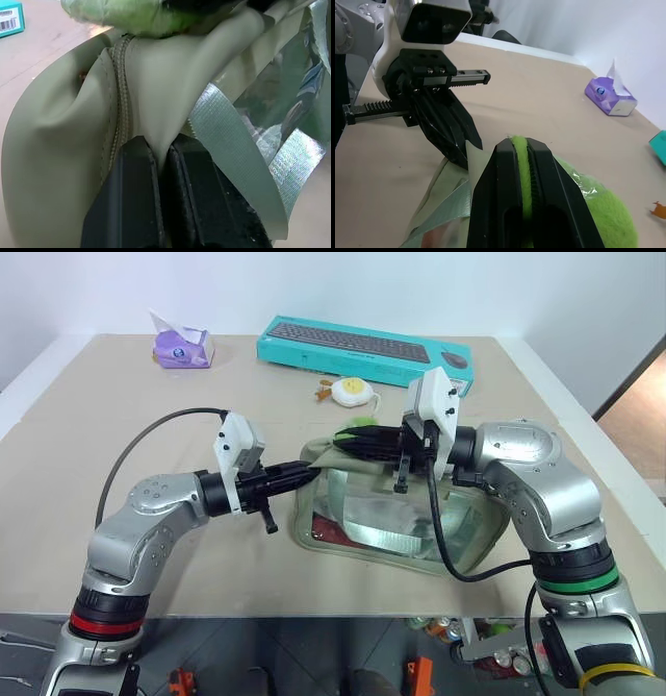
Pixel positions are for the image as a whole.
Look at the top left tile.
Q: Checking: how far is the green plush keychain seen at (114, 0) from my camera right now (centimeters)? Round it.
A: Around 10 centimeters.
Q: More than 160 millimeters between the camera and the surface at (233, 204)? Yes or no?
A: no
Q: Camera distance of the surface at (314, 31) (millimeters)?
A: The camera is 189 millimeters from the surface at (314, 31).
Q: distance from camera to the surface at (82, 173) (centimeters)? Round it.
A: The camera is 11 centimeters from the surface at (82, 173).
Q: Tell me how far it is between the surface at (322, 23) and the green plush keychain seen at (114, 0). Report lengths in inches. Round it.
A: Around 5 inches, point to point.
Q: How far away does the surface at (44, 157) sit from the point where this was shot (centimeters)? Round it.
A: Roughly 10 centimeters.
